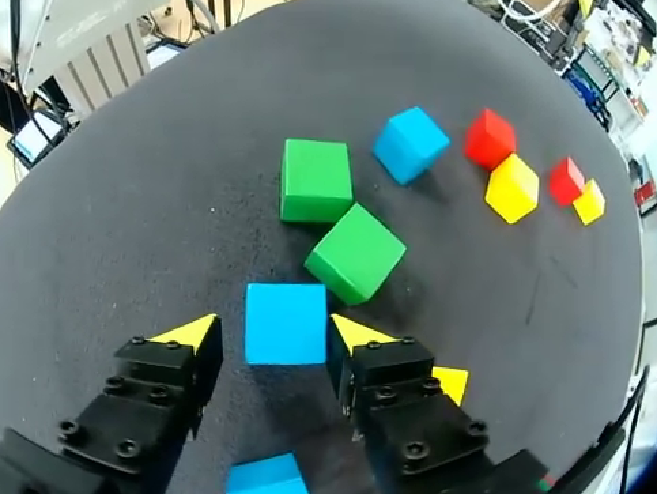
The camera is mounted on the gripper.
the point at (176, 370) z distance from camera:
7 centimetres
the point at (234, 198) depth estimate:
14 centimetres
Euclidean the point at (240, 369)–the point at (234, 198):
9 centimetres
